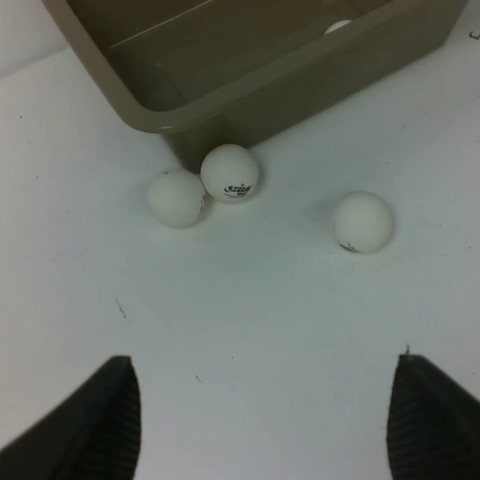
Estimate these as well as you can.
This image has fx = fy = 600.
the white table tennis ball at pixel column 361, row 212 width (real):
37 millimeters
nearer item, the white table tennis ball at pixel column 361, row 212 vs the taupe-brown bin at pixel column 216, row 71:
The white table tennis ball
